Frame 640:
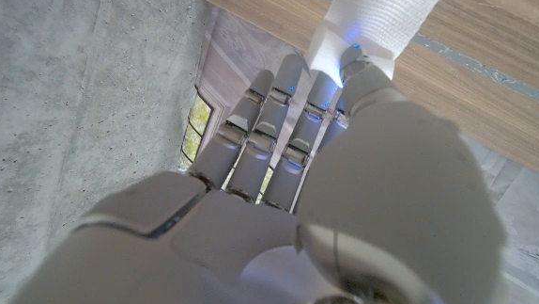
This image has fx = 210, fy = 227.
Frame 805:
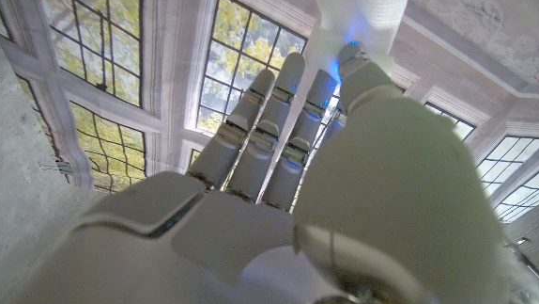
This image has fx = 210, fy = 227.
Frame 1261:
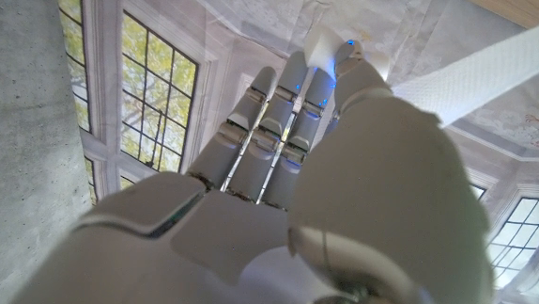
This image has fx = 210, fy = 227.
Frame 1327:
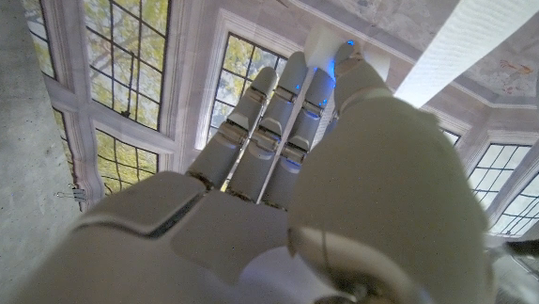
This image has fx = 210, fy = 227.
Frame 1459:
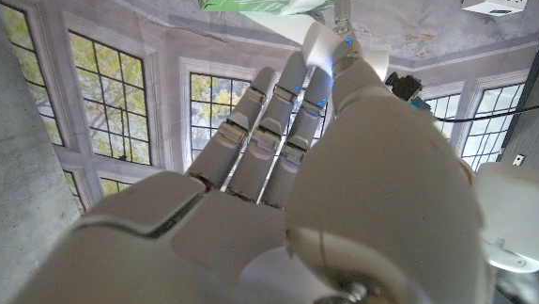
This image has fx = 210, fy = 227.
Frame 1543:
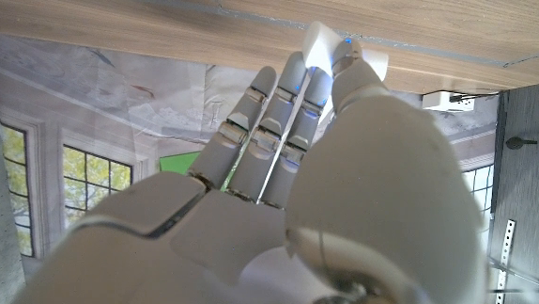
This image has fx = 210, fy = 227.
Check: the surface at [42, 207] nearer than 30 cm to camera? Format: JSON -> {"result": false}
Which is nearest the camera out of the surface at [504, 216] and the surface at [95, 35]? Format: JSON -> {"result": "surface at [95, 35]"}
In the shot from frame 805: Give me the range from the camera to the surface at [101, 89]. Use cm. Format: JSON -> {"result_cm": 47.6}
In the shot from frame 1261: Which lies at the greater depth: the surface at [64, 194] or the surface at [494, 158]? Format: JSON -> {"result": "surface at [64, 194]"}
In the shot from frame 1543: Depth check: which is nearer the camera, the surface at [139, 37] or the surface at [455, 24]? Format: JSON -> {"result": "surface at [455, 24]"}
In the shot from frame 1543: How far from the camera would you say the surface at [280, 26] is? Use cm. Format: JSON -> {"result_cm": 37.8}
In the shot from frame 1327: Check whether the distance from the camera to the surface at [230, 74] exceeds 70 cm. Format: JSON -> {"result": false}
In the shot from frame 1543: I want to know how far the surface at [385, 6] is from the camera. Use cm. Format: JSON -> {"result_cm": 29.5}
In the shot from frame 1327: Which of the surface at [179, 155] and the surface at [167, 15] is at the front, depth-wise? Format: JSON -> {"result": "surface at [167, 15]"}
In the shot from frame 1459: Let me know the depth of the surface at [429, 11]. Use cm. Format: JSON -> {"result_cm": 60.8}
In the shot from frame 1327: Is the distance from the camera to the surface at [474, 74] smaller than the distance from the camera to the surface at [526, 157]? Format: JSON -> {"result": true}
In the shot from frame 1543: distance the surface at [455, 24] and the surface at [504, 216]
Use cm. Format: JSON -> {"result_cm": 192.6}
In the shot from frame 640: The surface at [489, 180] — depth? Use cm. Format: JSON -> {"result_cm": 42.2}
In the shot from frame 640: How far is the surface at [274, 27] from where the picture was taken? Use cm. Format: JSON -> {"result_cm": 42.1}
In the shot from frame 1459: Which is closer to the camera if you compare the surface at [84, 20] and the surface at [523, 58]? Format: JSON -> {"result": "surface at [84, 20]"}
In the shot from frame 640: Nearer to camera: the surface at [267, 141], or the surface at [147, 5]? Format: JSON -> {"result": "surface at [267, 141]"}
